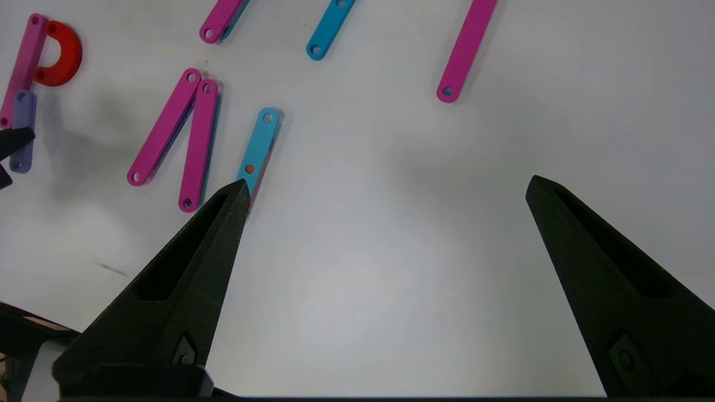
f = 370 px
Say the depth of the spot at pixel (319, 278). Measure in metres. 0.335 metres
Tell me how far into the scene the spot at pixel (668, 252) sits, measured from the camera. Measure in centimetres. 29.6 centimetres
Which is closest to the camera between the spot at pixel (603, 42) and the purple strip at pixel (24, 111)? the spot at pixel (603, 42)
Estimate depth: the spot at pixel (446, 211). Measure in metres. 0.321 metres
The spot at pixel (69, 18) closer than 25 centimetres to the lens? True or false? false
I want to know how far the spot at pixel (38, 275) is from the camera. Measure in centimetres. 38.4 centimetres
